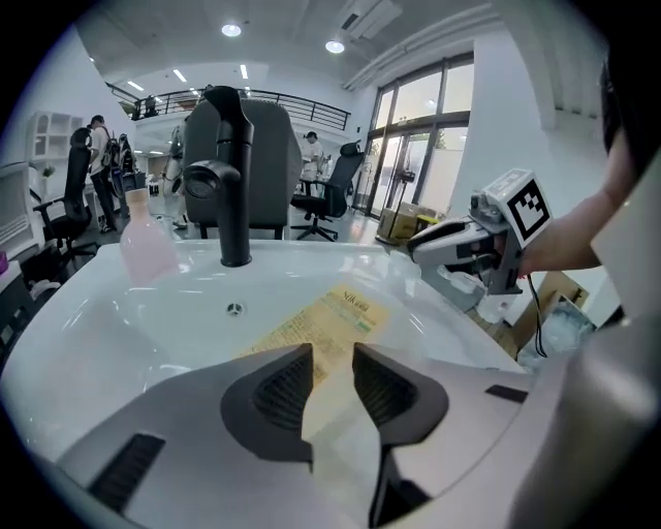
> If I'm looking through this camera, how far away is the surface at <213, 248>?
8.4 inches
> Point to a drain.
<235, 308>
